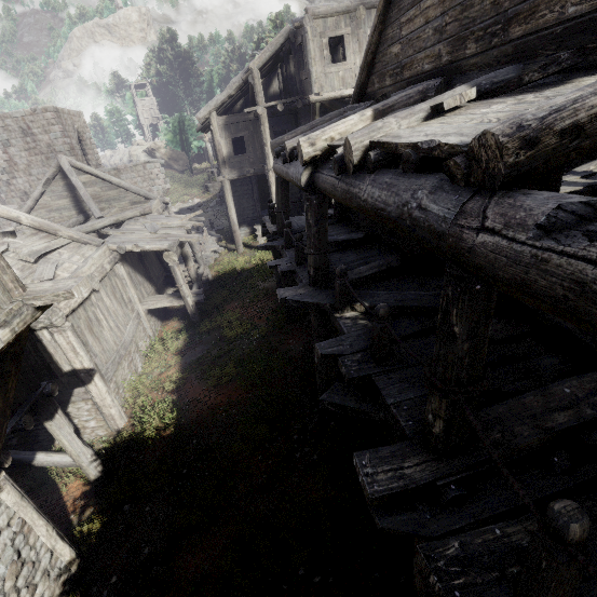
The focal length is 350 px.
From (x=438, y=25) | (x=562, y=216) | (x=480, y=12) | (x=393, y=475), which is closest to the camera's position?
(x=562, y=216)

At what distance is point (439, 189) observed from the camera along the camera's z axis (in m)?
2.84

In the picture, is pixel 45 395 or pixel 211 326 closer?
pixel 45 395

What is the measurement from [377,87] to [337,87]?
7975 mm

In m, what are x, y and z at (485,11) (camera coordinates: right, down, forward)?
(2.53, -3.88, 4.87)

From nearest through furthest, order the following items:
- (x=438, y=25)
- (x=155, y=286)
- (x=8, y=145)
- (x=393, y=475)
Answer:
(x=393, y=475)
(x=438, y=25)
(x=155, y=286)
(x=8, y=145)

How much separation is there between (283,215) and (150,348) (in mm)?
8739

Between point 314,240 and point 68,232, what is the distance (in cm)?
1084

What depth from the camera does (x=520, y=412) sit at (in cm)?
335

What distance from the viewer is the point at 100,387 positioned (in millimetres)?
10196

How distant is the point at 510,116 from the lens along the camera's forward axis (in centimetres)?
301

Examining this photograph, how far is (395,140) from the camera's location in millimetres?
3611

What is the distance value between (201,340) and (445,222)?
1259 cm

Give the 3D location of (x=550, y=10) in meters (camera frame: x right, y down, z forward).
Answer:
(2.78, -3.18, 3.98)

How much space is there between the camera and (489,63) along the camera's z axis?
4.99 metres

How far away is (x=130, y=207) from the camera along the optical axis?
21.5 metres

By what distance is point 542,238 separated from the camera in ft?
6.11

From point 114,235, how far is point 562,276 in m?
15.6

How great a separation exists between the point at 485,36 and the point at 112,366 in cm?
1248

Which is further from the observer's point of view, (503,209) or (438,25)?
(438,25)

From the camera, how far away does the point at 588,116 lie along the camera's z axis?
226 centimetres

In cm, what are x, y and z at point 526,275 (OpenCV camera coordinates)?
(122, -12, 187)

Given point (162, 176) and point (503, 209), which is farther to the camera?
point (162, 176)
